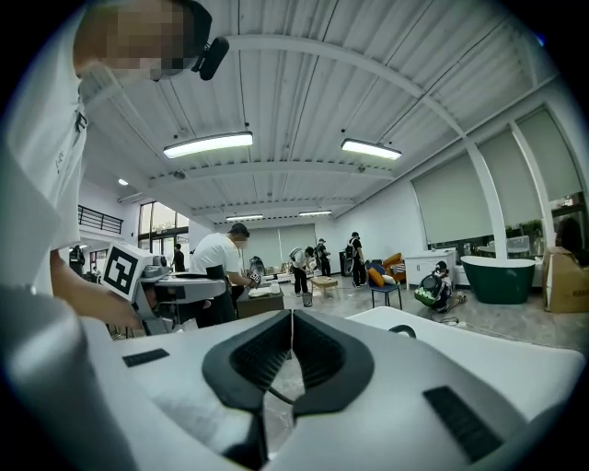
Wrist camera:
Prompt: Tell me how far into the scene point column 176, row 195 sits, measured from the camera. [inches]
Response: 106.0 inches.

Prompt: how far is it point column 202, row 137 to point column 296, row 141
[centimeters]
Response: 133.1 centimeters.

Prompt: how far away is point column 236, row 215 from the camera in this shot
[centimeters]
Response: 413.4 centimeters.

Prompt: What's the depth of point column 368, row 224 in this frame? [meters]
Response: 4.336 meters.

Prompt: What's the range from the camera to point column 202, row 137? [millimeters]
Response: 1219 millimeters.

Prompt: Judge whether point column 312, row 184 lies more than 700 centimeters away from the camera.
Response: No.

